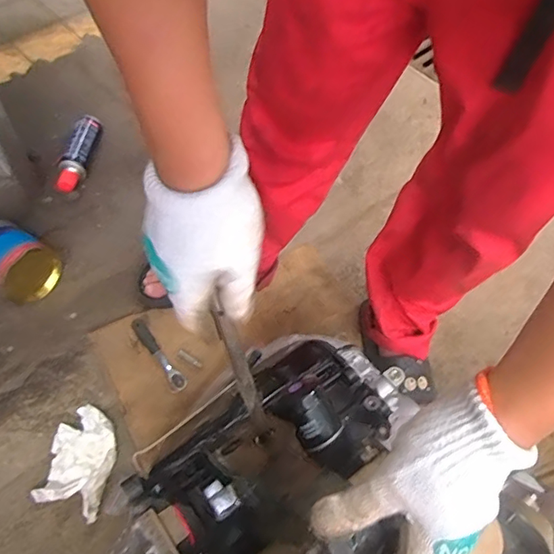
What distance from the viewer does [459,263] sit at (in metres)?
0.681

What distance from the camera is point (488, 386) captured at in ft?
0.987

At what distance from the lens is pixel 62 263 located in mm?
980

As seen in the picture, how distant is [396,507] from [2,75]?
1.397m

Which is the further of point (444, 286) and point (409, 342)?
point (409, 342)

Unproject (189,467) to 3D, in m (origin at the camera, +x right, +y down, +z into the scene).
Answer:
(-0.108, 0.235, 0.623)

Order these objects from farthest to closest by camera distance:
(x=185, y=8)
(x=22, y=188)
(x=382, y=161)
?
1. (x=382, y=161)
2. (x=22, y=188)
3. (x=185, y=8)

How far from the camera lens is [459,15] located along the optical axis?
1.565 feet

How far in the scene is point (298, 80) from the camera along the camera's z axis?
0.595 m

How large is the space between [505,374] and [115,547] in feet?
2.102

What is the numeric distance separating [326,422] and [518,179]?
0.346 metres

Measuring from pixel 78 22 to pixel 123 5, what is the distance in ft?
4.591

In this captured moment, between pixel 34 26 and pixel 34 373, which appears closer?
pixel 34 373

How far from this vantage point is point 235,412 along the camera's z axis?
709mm

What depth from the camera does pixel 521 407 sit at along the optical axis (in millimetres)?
289

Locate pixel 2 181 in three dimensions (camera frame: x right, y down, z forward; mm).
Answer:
(-502, -175, 920)

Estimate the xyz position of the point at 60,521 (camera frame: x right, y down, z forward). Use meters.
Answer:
(-0.342, 0.385, 0.794)

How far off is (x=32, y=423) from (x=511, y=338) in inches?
35.27

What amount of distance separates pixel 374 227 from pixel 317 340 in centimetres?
41.1

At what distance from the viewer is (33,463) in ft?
2.699

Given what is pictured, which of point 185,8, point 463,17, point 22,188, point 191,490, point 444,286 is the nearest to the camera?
point 185,8

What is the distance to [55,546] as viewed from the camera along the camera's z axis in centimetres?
77.5

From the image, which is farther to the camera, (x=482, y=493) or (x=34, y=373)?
(x=34, y=373)
